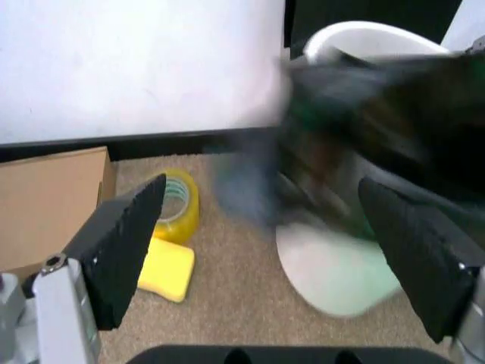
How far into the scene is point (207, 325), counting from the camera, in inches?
16in
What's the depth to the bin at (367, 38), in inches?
15in
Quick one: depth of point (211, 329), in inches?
16in
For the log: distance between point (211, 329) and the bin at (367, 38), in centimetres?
42cm
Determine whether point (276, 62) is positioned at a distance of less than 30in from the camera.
Yes
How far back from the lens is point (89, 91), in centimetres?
48cm
